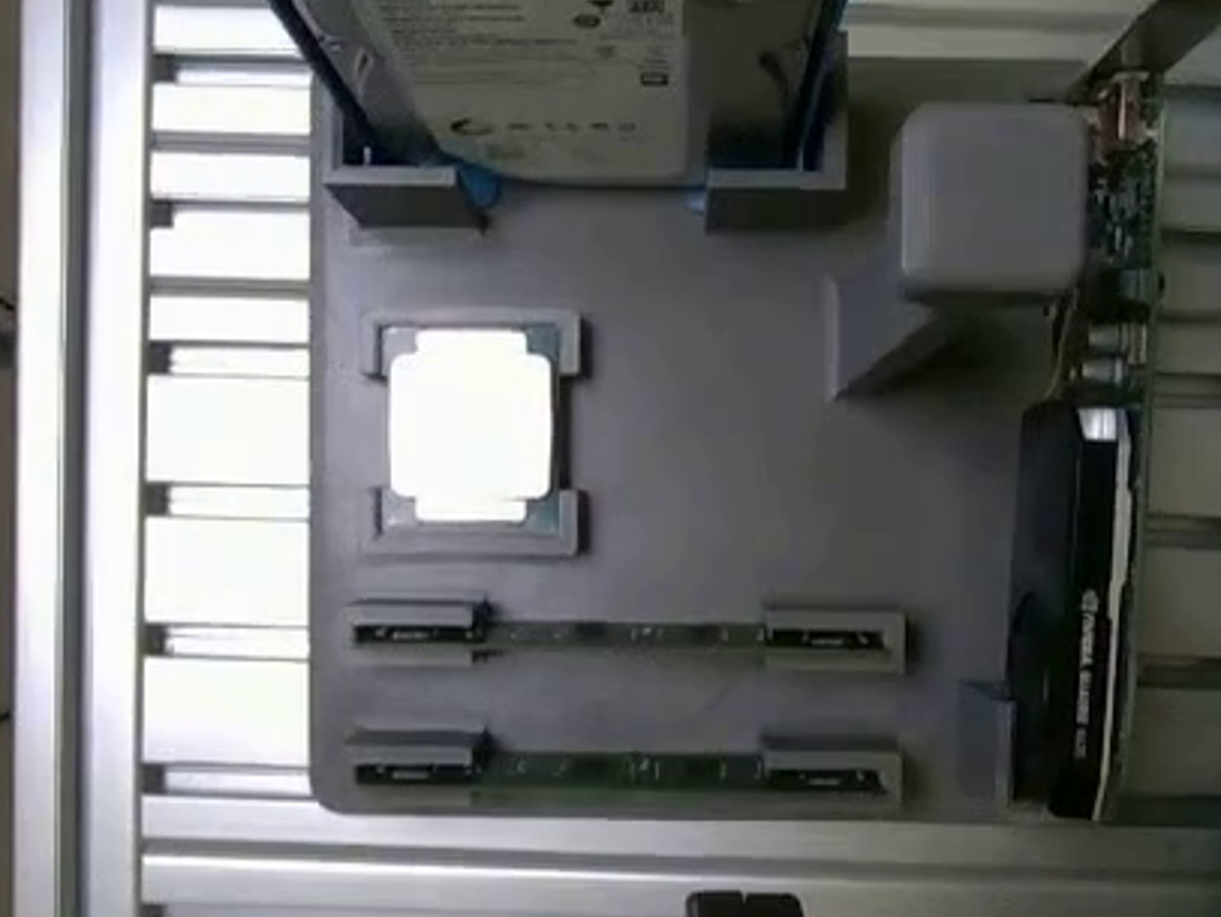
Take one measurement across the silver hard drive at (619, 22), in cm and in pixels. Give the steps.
Actual size ~ 10.0 cm
Edges: (308, 22), (834, 22)
Apparent size = 834 - 308 = 526 px
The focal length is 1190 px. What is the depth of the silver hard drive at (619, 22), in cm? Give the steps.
Distance = focal length * actual size / apparent size = 1190 * 10.0 / 526 = 22.6 cm
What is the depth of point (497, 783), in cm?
31.8
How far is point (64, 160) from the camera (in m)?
0.33
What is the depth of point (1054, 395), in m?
0.28
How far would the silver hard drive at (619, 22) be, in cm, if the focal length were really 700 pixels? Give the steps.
Distance = focal length * actual size / apparent size = 700 * 10.0 / 526 = 13.3 cm
